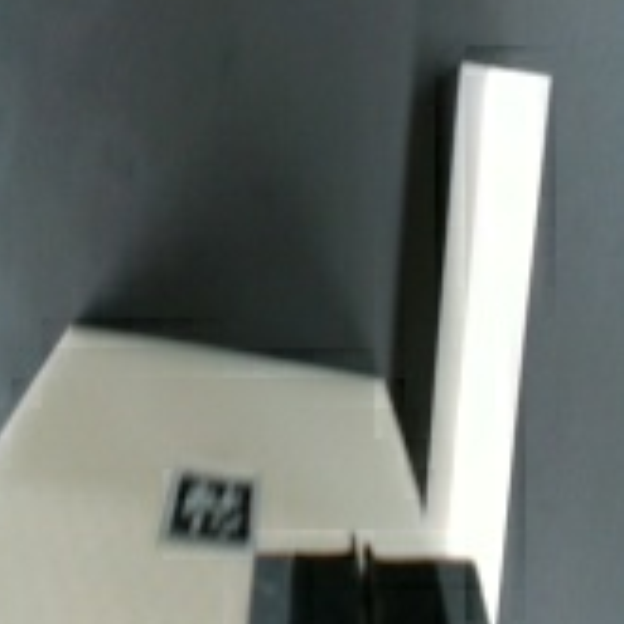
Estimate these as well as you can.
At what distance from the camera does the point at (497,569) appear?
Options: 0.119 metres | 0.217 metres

0.217 metres

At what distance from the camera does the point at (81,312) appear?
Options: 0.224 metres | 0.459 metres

0.224 metres

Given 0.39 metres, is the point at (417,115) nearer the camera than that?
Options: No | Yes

Yes

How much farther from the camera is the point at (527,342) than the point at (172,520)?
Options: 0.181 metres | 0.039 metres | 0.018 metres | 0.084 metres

0.084 metres

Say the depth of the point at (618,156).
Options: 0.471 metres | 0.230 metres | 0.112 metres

0.230 metres

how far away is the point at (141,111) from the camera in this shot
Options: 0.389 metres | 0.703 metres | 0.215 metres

0.215 metres

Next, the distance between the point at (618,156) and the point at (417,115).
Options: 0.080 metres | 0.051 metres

0.080 metres

